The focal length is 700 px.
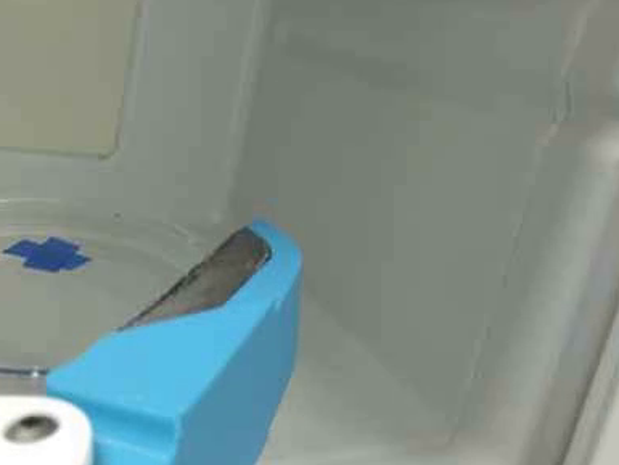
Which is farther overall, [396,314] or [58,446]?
[396,314]

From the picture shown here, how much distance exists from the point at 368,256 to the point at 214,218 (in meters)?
0.152

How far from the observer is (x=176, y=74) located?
41.8 cm

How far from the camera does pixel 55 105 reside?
1.284ft

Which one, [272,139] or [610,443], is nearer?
[610,443]

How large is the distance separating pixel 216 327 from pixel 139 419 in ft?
0.061

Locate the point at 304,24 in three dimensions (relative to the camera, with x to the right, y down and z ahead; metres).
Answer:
(-0.003, -0.120, 0.395)

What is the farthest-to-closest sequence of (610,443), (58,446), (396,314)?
(396,314)
(610,443)
(58,446)

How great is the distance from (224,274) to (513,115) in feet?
0.653

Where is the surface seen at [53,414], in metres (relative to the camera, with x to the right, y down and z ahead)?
(-0.025, 0.018, 0.069)

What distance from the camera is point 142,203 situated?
439mm

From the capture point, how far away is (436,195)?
1.015 feet

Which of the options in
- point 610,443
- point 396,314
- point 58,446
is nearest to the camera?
point 58,446

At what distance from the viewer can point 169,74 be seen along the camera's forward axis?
0.417 meters

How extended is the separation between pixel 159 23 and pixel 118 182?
0.101 meters

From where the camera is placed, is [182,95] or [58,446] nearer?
[58,446]

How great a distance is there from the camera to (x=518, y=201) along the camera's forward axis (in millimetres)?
272

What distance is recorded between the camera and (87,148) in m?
0.410

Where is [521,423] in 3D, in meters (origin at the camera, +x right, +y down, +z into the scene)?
(0.076, 0.069, 0.270)

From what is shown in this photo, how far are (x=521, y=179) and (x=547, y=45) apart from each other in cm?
5.0

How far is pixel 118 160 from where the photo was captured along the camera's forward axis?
1.382 feet

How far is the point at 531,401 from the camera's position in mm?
267

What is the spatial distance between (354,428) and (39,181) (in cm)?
23.6
